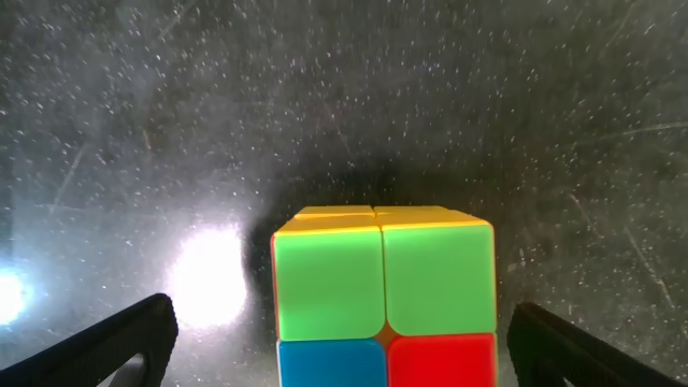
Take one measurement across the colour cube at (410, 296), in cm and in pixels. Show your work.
Physical size ≈ 4.8 cm
Edges: (275, 296), (495, 296)
Size in pixels = 495 − 275 = 220 px
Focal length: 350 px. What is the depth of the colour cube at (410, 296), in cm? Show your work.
Depth = focal length × physical size / size in pixels = 350 × 4.8 / 220 = 7.6 cm
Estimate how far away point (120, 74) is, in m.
0.129
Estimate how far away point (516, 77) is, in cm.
12.4
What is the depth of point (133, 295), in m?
0.131
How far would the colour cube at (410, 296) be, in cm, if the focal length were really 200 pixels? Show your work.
Depth = focal length × physical size / size in pixels = 200 × 4.8 / 220 = 4.4 cm
